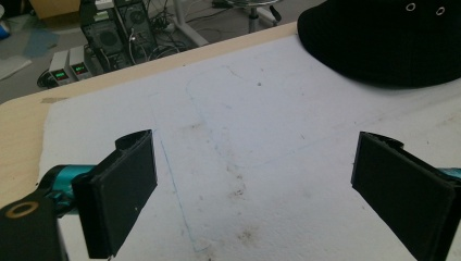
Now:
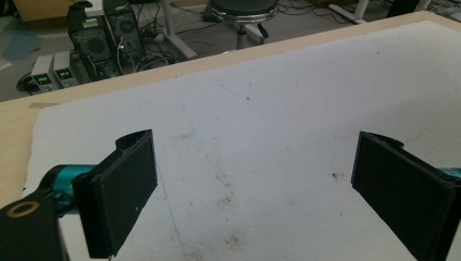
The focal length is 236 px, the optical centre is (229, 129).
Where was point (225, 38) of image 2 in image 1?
[236, 24]
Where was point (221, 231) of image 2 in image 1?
[233, 225]
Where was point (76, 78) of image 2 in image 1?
[91, 72]
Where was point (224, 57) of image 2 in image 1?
[234, 41]
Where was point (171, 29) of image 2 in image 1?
[181, 18]
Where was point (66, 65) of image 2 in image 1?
[81, 60]
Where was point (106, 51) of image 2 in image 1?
[118, 44]
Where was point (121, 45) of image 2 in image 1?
[132, 36]
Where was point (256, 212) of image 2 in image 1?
[269, 205]
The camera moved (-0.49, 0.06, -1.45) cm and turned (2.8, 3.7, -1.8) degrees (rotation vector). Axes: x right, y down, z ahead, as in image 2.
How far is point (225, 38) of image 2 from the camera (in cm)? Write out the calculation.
In image 1: (236, 24)
Lens distortion: small
With the camera's turn undone = (236, 24) rotated by (-2.8, -3.7, 1.8) degrees = (224, 38)
Disparity in x = 224 − 225 = -1 px, too small to triangulate
Depth by eye ≈ 179.8 cm
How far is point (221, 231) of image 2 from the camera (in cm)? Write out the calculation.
In image 1: (233, 225)
Lens distortion: small
With the camera's turn undone = (233, 225) rotated by (-2.8, -3.7, 1.8) degrees = (214, 239)
Disparity in y = 239 − 231 = 8 px, too small to triangulate
Depth by eye ≈ 20.4 cm
